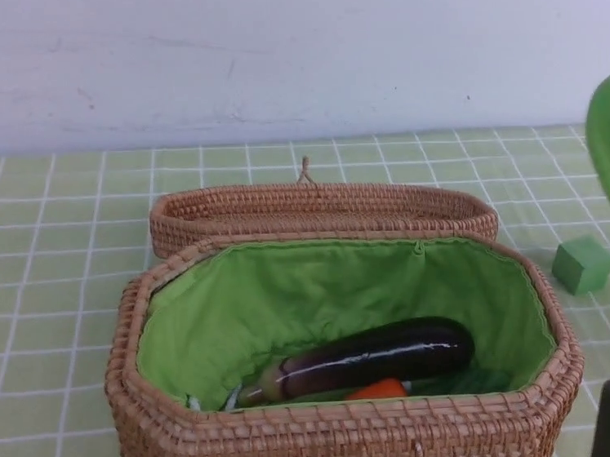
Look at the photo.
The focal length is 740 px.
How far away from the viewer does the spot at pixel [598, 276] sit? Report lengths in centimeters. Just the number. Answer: 60.4
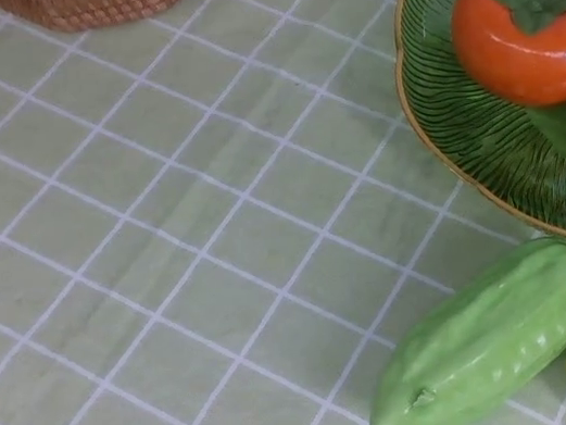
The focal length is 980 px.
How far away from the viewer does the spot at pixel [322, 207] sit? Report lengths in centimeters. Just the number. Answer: 51.1
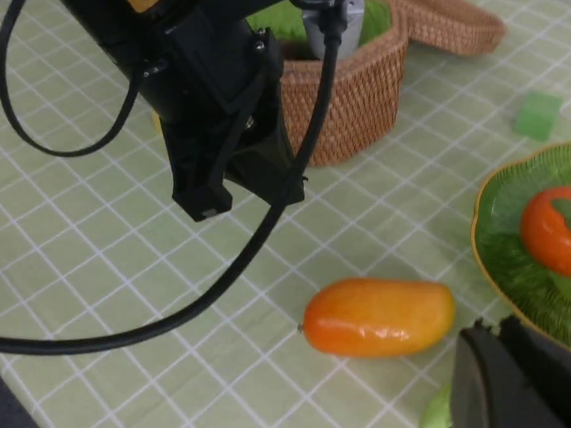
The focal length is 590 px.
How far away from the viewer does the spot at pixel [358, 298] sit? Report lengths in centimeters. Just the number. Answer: 44.7
